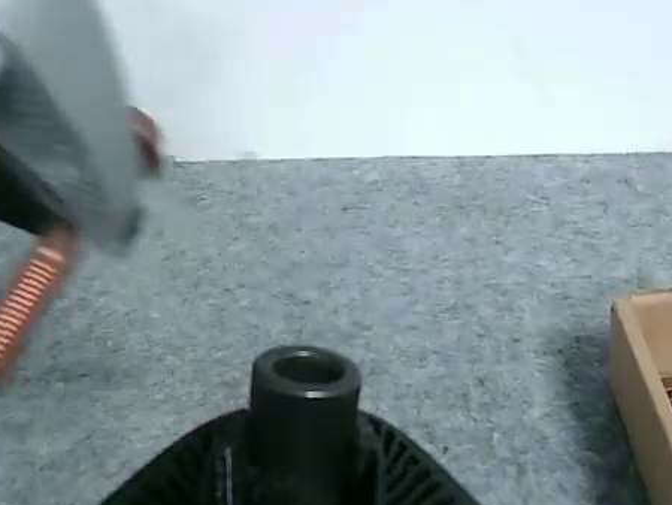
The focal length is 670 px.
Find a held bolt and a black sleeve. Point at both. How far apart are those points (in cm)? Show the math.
Held bolt: at (11, 315), depth ≈ 12.9 cm
Black sleeve: at (305, 450), depth ≈ 11.2 cm
Offset across the image ≈ 6.1 cm
Depth offset = 12.9 − 11.2 = 1.7 cm
Distance = √(offset across the image² + depth offset²) = √(6.1² + 1.7²) = 6.3 cm
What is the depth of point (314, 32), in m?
0.407
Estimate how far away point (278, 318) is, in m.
0.325
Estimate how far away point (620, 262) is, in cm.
32.7
